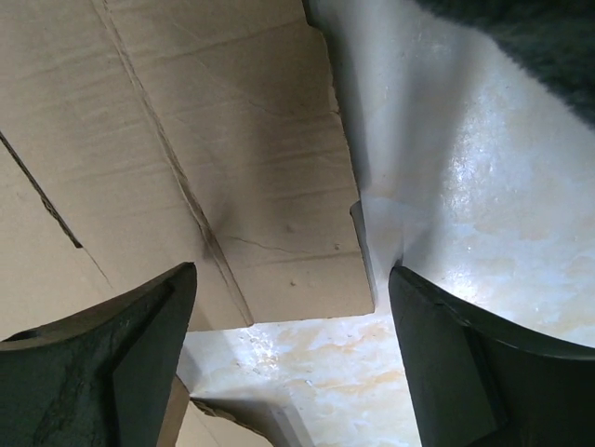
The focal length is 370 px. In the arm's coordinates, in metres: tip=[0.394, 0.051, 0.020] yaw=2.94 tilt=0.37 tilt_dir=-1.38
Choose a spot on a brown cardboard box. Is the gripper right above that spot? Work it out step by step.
Brown cardboard box: pixel (174, 129)
Where the gripper would land: (291, 264)
Gap right in the picture: about -0.042 m
Gap up in the picture: about 0.056 m
Picture right, in the arm's axes = (cos(yaw), sin(yaw)) = (cos(2.94), sin(2.94)) = (-0.980, 0.200)
Picture up, in the arm's axes = (-sin(yaw), cos(yaw)) = (-0.200, -0.980)
Move = gap right * picture right + gap up * picture up = -0.042 * (-0.980, 0.200) + 0.056 * (-0.200, -0.980) = (0.030, -0.063) m
Goal = tip + move = (0.394, 0.051) + (0.030, -0.063) = (0.424, -0.012) m
Distance to move = sqrt(0.030^2 + (-0.063)^2) = 0.070 m
Lined up (within 0.02 m)? 0.070 >= 0.02, so no
